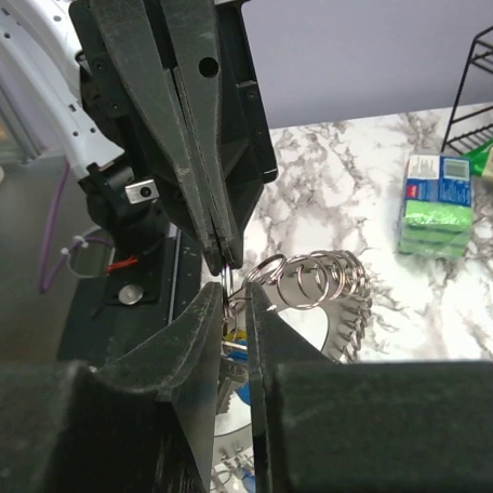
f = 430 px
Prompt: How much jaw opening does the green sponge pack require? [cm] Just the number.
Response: 7.4

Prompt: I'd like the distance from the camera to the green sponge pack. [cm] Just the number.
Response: 47.0

